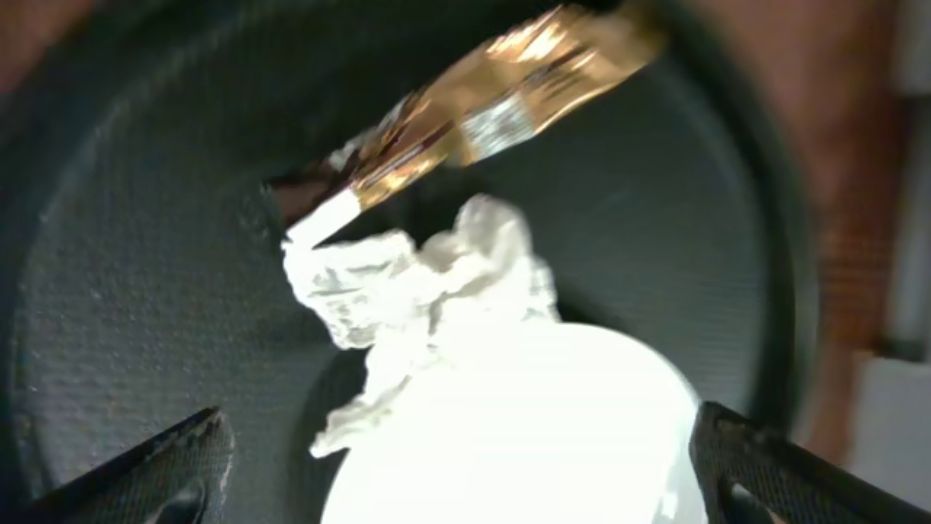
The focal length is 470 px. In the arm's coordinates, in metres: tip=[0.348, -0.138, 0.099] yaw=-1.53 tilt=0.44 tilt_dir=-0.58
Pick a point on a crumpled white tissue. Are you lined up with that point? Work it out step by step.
Crumpled white tissue: at (422, 291)
Spot straight below the gripper: (400, 326)
Gap right in the picture ≈ 0.009 m
Gap up in the picture ≈ 0.014 m
Picture right, in the arm's axes = (cos(yaw), sin(yaw)) = (cos(-1.53), sin(-1.53)) = (0.041, -0.999)
Picture up, in the arm's axes = (-sin(yaw), cos(yaw)) = (0.999, 0.041)
Move = gap right · picture right + gap up · picture up = 0.009 · (0.041, -0.999) + 0.014 · (0.999, 0.041) = (0.014, -0.008) m
Target = tip + move = (0.348, -0.138) + (0.014, -0.008) = (0.362, -0.146) m
Distance to move = √(0.014² + (-0.008)²) = 0.016 m
Lined up (within 0.02 m)? 0.016 < 0.02, so yes
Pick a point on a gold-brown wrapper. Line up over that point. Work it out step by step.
Gold-brown wrapper: at (480, 108)
Spot straight below the gripper: (400, 326)
Gap right in the picture ≈ 0.029 m
Gap up in the picture ≈ 0.083 m
Picture right, in the arm's axes = (cos(yaw), sin(yaw)) = (cos(-1.53), sin(-1.53)) = (0.041, -0.999)
Picture up, in the arm's axes = (-sin(yaw), cos(yaw)) = (0.999, 0.041)
Move = gap right · picture right + gap up · picture up = 0.029 · (0.041, -0.999) + 0.083 · (0.999, 0.041) = (0.084, -0.026) m
Target = tip + move = (0.348, -0.138) + (0.084, -0.026) = (0.432, -0.164) m
Distance to move = √(0.084² + (-0.026)²) = 0.088 m
Already lined up (within 0.02 m)? 0.088 ≥ 0.02, so no
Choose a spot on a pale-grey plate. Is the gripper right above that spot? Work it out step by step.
Pale-grey plate: at (508, 435)
Spot straight below the gripper: (400, 326)
Gap right in the picture ≈ 0.049 m
Gap up in the picture ≈ -0.055 m
Picture right, in the arm's axes = (cos(yaw), sin(yaw)) = (cos(-1.53), sin(-1.53)) = (0.041, -0.999)
Picture up, in the arm's axes = (-sin(yaw), cos(yaw)) = (0.999, 0.041)
Move = gap right · picture right + gap up · picture up = 0.049 · (0.041, -0.999) + (-0.055) · (0.999, 0.041) = (-0.053, -0.051) m
Target = tip + move = (0.348, -0.138) + (-0.053, -0.051) = (0.295, -0.189) m
Distance to move = √((-0.053)² + (-0.051)²) = 0.074 m
Lined up (within 0.02 m)? 0.074 ≥ 0.02, so no
